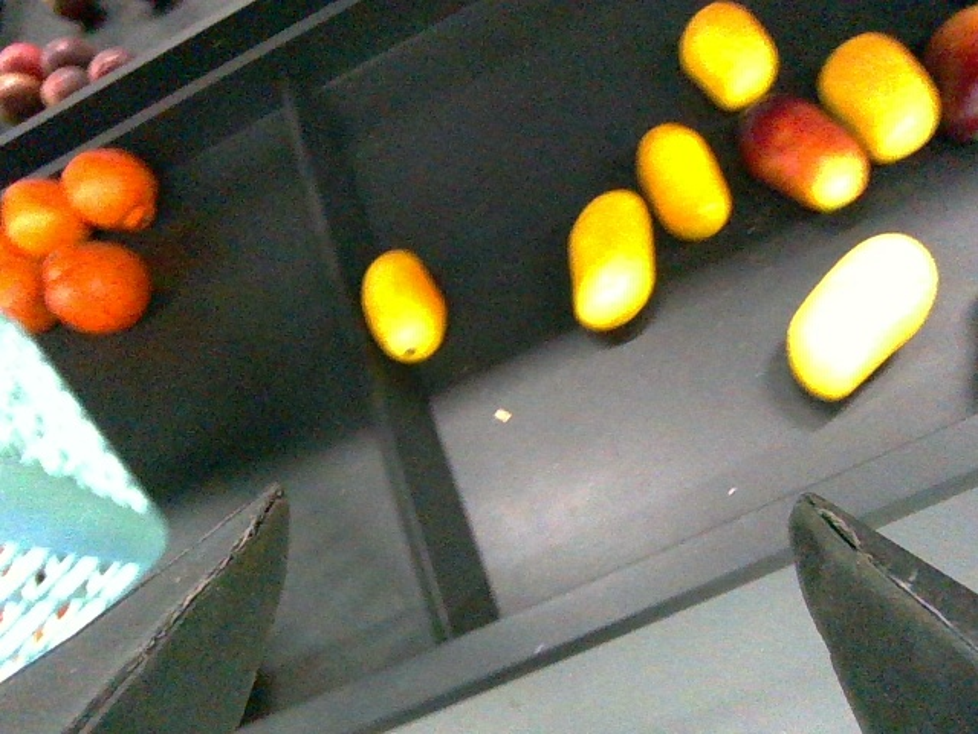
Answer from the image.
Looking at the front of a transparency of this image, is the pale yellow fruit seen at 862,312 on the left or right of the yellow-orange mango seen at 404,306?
Right
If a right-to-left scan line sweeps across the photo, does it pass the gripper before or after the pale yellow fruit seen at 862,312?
After
